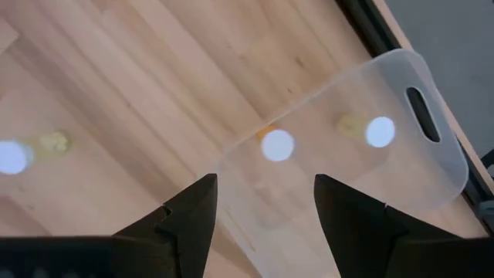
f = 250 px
gap fingertips the white cap at [16, 154] (mm): 207
